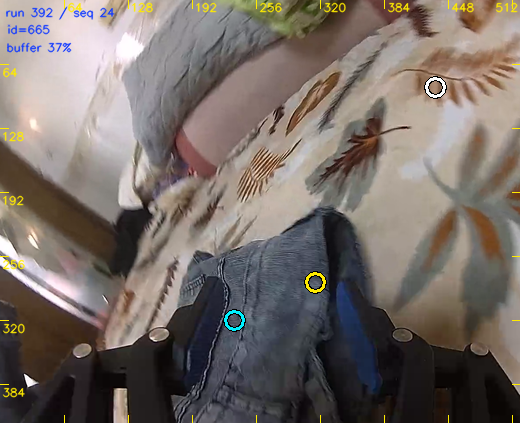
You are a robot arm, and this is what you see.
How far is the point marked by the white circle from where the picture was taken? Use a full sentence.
In camera coordinates, the point marked by the white circle has a depth of 0.241m.

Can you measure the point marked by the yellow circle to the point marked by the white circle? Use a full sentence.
The segment joining the point marked by the yellow circle and the point marked by the white circle has a length of 0.258m.

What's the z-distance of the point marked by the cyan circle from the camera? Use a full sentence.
From the look of it, the point marked by the cyan circle is 0.215m from the camera.

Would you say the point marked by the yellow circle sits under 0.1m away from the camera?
no

